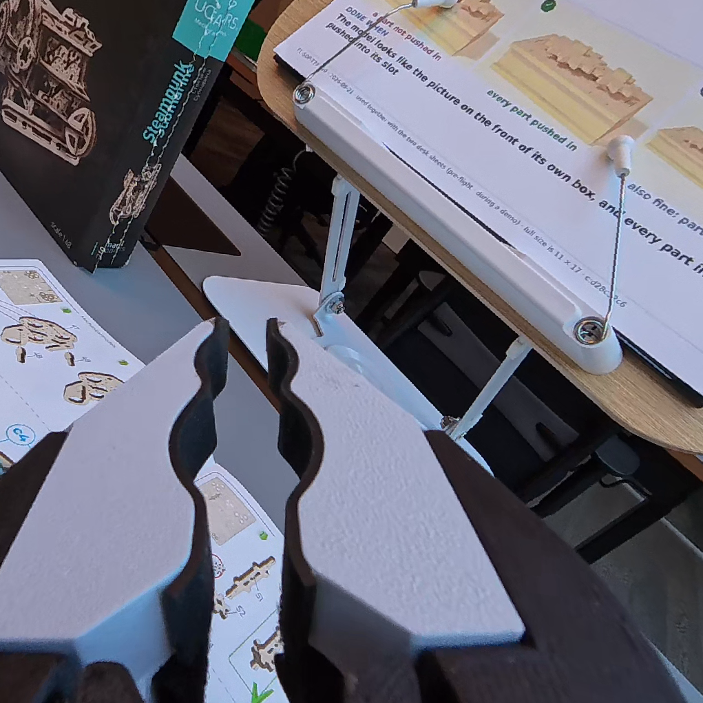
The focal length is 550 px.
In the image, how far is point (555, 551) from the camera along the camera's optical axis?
0.080 meters

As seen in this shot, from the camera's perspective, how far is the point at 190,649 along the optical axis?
167 mm

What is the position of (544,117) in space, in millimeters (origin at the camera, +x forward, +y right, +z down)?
(289, 85, -110)

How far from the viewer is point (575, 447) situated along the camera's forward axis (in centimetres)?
120.8

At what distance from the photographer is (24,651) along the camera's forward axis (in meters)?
0.056

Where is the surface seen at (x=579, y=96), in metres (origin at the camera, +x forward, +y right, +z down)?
(0.287, 0.100, -0.118)

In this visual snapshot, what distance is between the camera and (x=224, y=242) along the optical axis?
46.9 cm

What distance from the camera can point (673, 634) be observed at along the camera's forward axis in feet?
8.129

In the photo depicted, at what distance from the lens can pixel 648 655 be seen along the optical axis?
0.068m

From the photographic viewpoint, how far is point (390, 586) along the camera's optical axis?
0.070m

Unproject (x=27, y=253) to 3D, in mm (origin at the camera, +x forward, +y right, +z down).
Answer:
(278, -180, -54)

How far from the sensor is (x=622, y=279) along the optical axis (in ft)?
0.852
